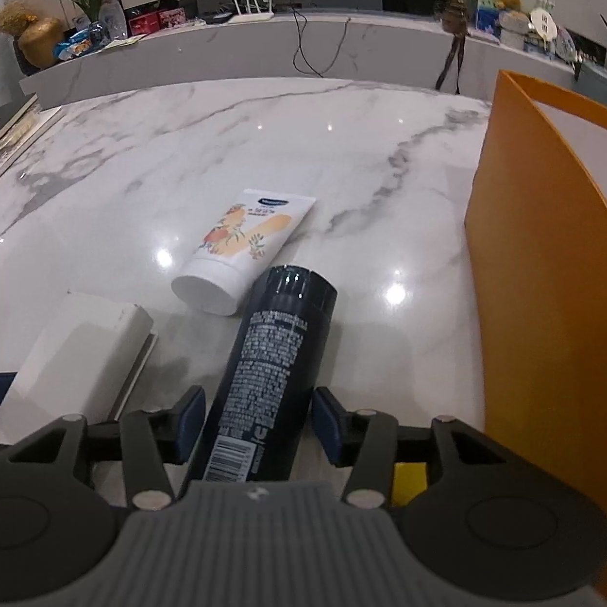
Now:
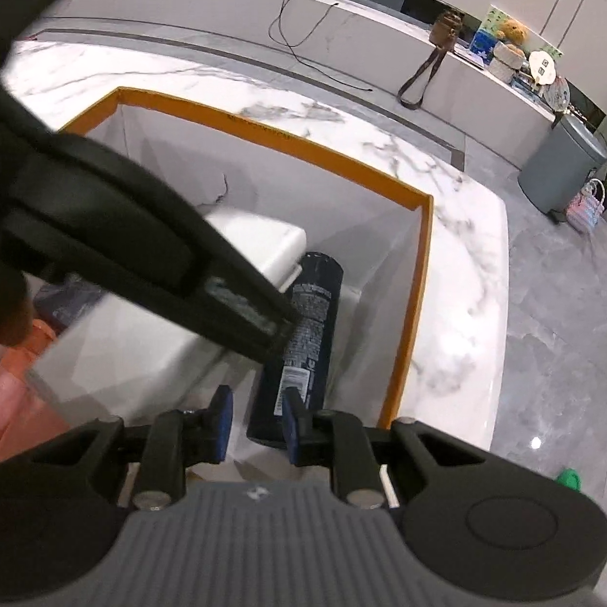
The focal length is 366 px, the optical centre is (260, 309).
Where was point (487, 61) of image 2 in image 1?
[496, 35]
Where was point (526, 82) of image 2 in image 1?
[536, 43]
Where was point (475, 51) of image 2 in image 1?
[482, 29]
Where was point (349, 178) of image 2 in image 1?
out of view
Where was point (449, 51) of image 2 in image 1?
[466, 36]
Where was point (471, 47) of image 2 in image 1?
[478, 26]
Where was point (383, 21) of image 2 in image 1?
[397, 24]
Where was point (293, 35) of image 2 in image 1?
[319, 62]
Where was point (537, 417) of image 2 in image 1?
out of view
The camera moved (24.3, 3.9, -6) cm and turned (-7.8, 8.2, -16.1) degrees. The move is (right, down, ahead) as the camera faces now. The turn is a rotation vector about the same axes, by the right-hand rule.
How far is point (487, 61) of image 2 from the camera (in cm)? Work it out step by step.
In image 1: (496, 35)
Lens distortion: too large to triangulate
Estimated depth ≈ 108.2 cm
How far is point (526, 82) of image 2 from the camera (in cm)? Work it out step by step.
In image 1: (536, 43)
Lens distortion: too large to triangulate
Estimated depth ≈ 100.8 cm
